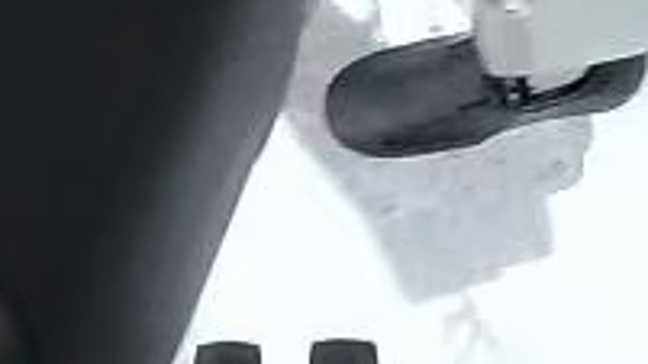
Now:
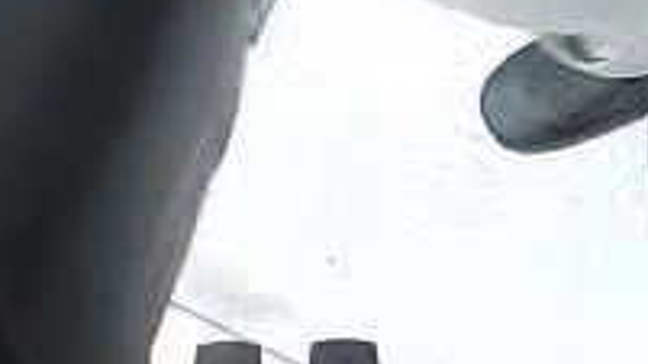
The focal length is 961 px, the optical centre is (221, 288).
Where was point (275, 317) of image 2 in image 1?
hidden
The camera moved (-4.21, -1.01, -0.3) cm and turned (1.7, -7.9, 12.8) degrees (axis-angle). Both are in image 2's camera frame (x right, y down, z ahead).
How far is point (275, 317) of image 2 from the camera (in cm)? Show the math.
Same point in image 1: hidden, so can't triangulate
Depth by eye ≈ 60.9 cm
